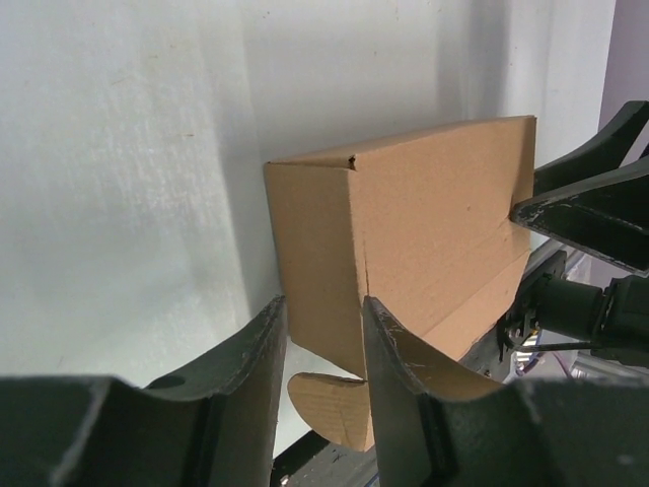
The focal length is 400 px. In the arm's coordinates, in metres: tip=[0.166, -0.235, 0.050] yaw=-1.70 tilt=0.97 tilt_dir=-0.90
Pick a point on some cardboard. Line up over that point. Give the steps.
Cardboard: pixel (398, 220)
Where the gripper would land: (253, 276)
Error right in the picture ≈ 0.035 m
Error up in the picture ≈ 0.027 m
Picture right, in the arm's axes = (cos(yaw), sin(yaw)) = (cos(-1.70), sin(-1.70)) = (-0.129, -0.992)
Picture up, in the arm's axes = (-sin(yaw), cos(yaw)) = (0.992, -0.129)
Move = error right × picture right + error up × picture up = 0.035 × (-0.129, -0.992) + 0.027 × (0.992, -0.129) = (0.022, -0.038) m
Target = tip + move = (0.166, -0.235) + (0.022, -0.038) = (0.188, -0.273) m
Distance to move = √(0.022² + (-0.038)²) = 0.044 m
Lined up to begin with (within 0.02 m)? 0.044 ≥ 0.02, so no
